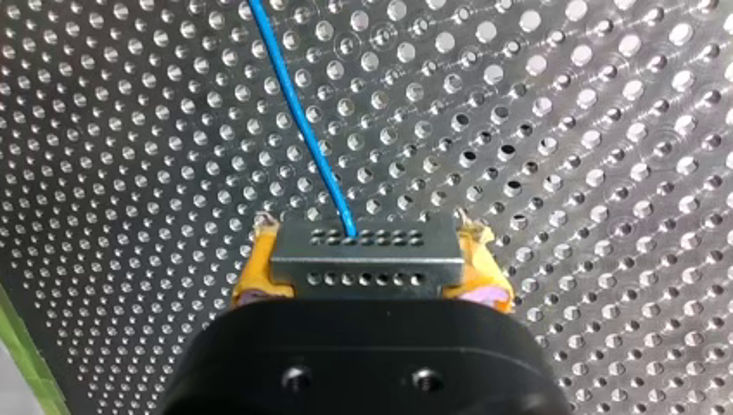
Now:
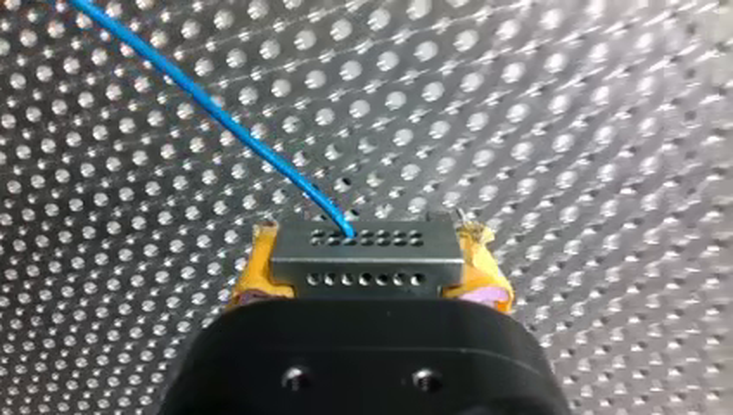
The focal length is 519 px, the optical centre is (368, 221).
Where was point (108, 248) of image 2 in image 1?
[384, 194]
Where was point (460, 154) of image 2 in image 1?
out of view
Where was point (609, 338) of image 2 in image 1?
out of view
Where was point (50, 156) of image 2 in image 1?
[336, 82]
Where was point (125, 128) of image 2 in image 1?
[440, 45]
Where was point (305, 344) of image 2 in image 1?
on the gripper
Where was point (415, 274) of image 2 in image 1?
moved
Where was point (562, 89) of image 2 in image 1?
out of view
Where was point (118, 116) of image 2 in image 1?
[436, 29]
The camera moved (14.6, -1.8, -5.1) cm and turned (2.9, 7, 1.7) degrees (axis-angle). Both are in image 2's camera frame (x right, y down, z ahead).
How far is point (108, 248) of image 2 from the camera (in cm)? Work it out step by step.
In image 1: (384, 194)
Lens distortion: small
Corrected for the turn = (384, 194) rotated by (-2.9, -7, -1.7) degrees = (320, 221)
Shift in x = 320 - 108 = 212 px
Pixels from centre = 320 - 368 = -48 px
Depth = (focal length × move right - pixels from centre × move ahead) / shift = (519 × 14.6 - (-48) × (-5.1)) / 212 = (7577.4 - 244.8) / 212 = 7332.6 / 212 = 34.6 cm
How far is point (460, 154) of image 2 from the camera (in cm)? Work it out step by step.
In image 1: out of view, so can't triangulate
Depth by eye ≈ 28.1 cm
